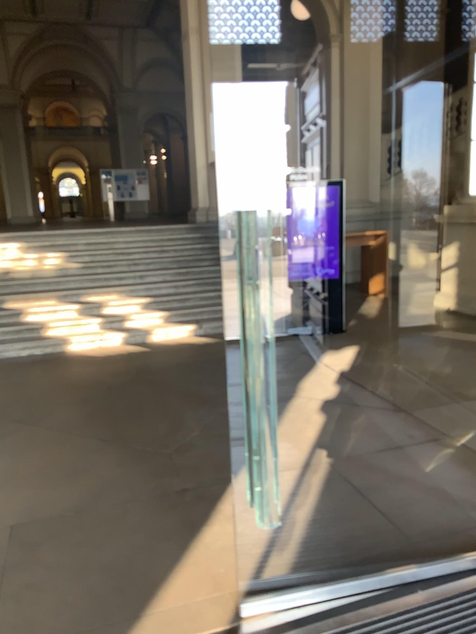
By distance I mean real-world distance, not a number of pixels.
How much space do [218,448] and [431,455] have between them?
133 cm

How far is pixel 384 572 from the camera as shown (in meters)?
2.18

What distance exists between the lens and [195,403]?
4.16 meters

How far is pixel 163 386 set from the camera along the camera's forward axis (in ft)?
15.0

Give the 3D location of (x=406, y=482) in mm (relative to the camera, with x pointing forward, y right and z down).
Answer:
(2861, 938, 957)

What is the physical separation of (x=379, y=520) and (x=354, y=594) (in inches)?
21.3

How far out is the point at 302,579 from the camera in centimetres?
213

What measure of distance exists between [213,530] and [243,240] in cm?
149

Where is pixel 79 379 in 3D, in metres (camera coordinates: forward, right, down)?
(4.81, -1.47, 0.64)

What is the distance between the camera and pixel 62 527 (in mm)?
2572

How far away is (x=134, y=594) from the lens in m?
2.10

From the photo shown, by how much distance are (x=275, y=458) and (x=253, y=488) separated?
0.39 meters

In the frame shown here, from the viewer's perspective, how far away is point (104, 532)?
2.52 meters

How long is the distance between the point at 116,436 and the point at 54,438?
1.41 ft

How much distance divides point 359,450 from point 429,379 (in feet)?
5.30

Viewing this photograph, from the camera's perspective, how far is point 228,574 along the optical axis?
7.21 ft

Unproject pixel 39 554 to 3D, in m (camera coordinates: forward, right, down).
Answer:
(2.37, -0.90, 1.12)

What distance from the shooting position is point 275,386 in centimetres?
452
